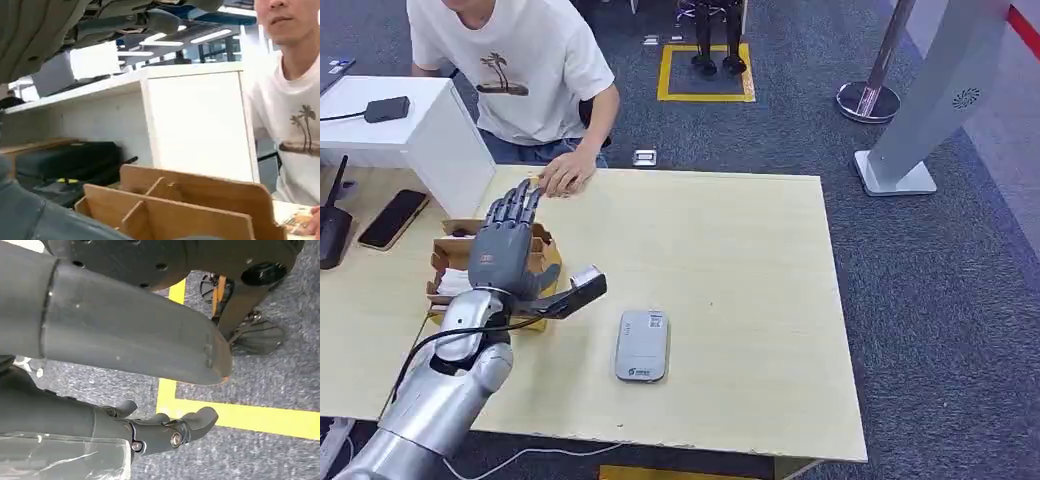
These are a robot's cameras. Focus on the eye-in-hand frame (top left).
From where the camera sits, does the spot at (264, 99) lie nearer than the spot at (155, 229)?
No
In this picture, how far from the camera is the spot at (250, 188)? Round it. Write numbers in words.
Twenty centimetres
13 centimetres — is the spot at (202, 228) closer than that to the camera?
No
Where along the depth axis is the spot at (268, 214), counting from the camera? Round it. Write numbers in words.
Nineteen centimetres
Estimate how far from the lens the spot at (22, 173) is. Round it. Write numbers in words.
Eighty-seven centimetres
